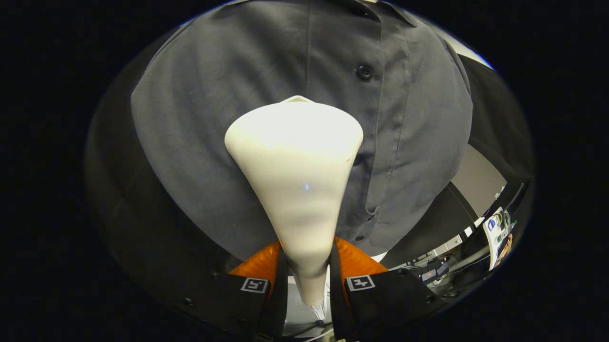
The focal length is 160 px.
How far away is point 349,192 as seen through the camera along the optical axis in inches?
6.69

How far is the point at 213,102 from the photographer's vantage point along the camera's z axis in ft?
0.297

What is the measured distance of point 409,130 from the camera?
0.134 metres

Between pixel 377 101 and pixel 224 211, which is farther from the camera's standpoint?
pixel 224 211

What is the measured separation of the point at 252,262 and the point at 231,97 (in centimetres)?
14.3

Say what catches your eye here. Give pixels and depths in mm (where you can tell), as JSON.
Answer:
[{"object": "button placket", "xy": [380, 118], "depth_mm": 121}, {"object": "hanging grey shirt", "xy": [214, 118], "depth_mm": 99}, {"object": "white garment steamer", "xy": [295, 161]}, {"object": "dark button", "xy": [364, 72], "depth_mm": 92}]

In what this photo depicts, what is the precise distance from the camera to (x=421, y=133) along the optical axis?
5.48 inches

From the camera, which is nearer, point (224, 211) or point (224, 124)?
point (224, 124)

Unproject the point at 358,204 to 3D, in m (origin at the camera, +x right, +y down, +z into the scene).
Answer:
(0.060, 0.038, 0.180)

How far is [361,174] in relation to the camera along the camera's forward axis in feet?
0.521

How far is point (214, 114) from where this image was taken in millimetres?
97

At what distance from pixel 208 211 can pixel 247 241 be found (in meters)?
0.074

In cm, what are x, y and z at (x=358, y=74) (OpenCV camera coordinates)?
(4.0, -9.5, 9.4)

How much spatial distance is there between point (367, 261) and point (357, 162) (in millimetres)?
106

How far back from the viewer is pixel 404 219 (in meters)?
0.237

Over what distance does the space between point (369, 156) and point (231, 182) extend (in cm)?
13.6

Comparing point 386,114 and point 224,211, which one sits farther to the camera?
point 224,211

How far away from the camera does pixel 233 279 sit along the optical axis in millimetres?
62
